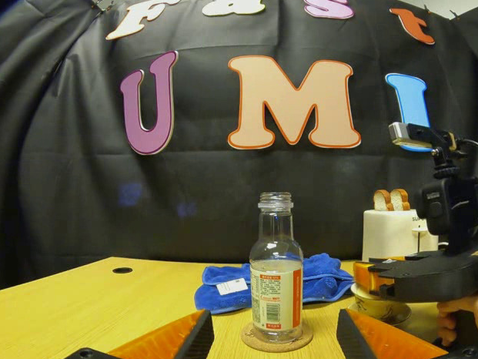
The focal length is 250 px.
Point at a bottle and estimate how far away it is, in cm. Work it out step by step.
Pixel: (274, 253)
Edge pixels: (250, 268), (302, 268)
Apparent size = 302 - 250 = 52 px
Physical size ≈ 5.7 cm
Distance = focal length × physical size / apparent size = 250 × 5.7 / 52 = 27.4 cm
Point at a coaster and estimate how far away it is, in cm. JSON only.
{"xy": [271, 347], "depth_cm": 25.6}
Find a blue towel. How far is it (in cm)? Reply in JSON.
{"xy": [329, 280], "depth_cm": 40.1}
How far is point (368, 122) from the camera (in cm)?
61.7
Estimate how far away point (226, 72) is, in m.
0.59
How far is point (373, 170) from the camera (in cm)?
63.1
